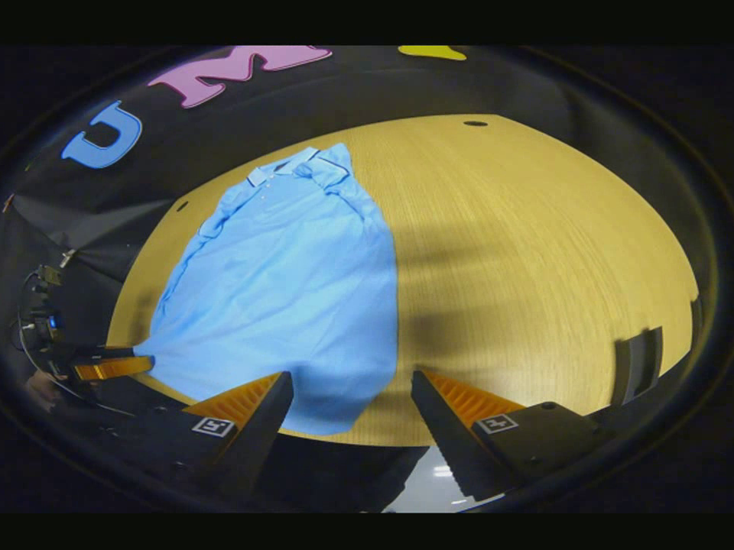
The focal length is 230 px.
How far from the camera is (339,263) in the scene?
222 millimetres

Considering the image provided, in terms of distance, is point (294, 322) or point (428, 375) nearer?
point (428, 375)

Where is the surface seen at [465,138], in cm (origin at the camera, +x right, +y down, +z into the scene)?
(19.1, -29.5, 31.8)

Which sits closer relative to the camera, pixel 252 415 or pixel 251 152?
pixel 252 415

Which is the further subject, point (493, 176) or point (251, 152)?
point (251, 152)

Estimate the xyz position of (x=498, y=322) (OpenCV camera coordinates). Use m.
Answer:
(0.109, 0.041, 0.162)

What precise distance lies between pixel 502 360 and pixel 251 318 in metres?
0.23

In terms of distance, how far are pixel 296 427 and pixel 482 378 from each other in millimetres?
158

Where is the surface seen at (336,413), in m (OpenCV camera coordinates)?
(-0.021, 0.122, 0.148)

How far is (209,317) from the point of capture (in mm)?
220

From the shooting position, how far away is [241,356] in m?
0.19

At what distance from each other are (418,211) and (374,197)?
6.1 cm

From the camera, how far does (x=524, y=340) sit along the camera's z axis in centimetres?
14.8

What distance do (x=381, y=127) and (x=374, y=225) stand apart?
361 mm

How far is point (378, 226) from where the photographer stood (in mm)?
237

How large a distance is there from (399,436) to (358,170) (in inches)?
14.31

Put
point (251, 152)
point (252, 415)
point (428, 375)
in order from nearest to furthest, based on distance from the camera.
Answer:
point (252, 415), point (428, 375), point (251, 152)

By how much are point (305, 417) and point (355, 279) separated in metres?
0.14

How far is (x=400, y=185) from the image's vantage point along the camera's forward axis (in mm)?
273

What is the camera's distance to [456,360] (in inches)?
6.11

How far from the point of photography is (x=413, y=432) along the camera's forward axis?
132 millimetres

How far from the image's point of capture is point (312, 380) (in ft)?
0.54

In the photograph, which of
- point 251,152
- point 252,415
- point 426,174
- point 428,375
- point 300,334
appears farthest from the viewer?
point 251,152
